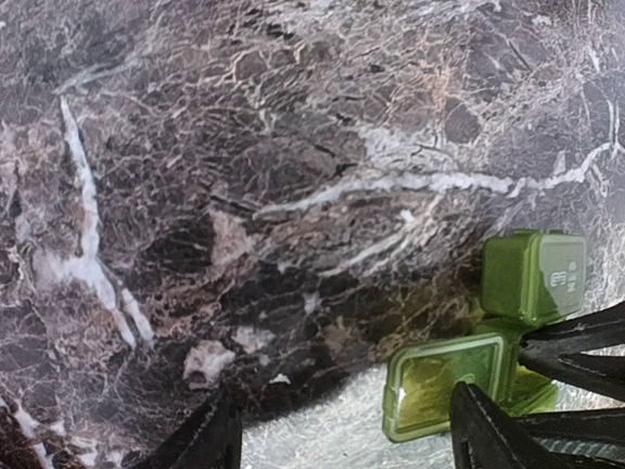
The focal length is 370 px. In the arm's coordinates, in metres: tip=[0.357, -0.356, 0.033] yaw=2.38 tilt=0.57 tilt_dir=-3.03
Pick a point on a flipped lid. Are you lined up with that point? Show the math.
Flipped lid: pixel (439, 382)
Going straight down, the gripper lands at: (327, 384)
Offset right in the image ≈ 0.023 m
Offset up in the image ≈ 0.007 m
Image right, in the arm's axes = (cos(yaw), sin(yaw)) = (cos(2.38), sin(2.38)) = (-0.724, 0.690)
Image up, in the arm's axes = (-sin(yaw), cos(yaw)) = (-0.690, -0.724)
Move = offset right * image right + offset up * image up = 0.023 * (-0.724, 0.690) + 0.007 * (-0.690, -0.724) = (-0.021, 0.011) m
Goal = tip + move = (0.357, -0.356) + (-0.021, 0.011) = (0.336, -0.345) m
Distance to move = sqrt((-0.021)^2 + 0.011^2) = 0.024 m
Lined up (within 0.02 m)? 0.024 >= 0.02, so no
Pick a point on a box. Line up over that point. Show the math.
Box: pixel (534, 274)
Going straight down, the gripper lands at: (327, 384)
Offset right in the image ≈ 0.057 m
Offset up in the image ≈ 0.033 m
Image right, in the arm's axes = (cos(yaw), sin(yaw)) = (cos(2.38), sin(2.38)) = (-0.724, 0.690)
Image up, in the arm's axes = (-sin(yaw), cos(yaw)) = (-0.690, -0.724)
Move = offset right * image right + offset up * image up = 0.057 * (-0.724, 0.690) + 0.033 * (-0.690, -0.724) = (-0.064, 0.015) m
Goal = tip + move = (0.357, -0.356) + (-0.064, 0.015) = (0.293, -0.341) m
Distance to move = sqrt((-0.064)^2 + 0.015^2) = 0.066 m
Lined up before the move (within 0.02 m)? 0.066 >= 0.02, so no
